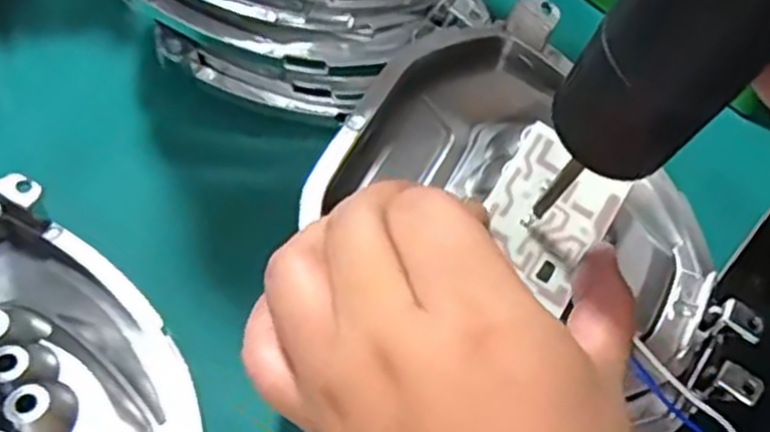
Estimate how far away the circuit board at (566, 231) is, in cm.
25.2
